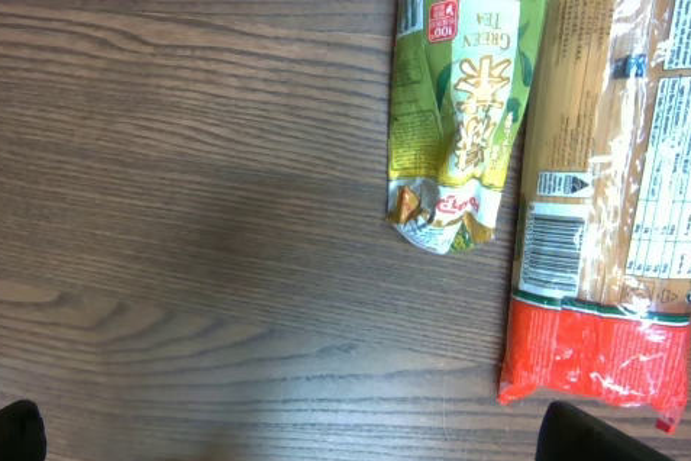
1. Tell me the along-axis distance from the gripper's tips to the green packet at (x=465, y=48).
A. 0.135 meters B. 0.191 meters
A.
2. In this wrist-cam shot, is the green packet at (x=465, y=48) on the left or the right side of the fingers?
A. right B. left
A.
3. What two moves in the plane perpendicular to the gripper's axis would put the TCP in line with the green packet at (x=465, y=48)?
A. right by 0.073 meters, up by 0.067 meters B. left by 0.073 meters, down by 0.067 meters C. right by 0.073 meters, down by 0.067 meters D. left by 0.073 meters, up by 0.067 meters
A.
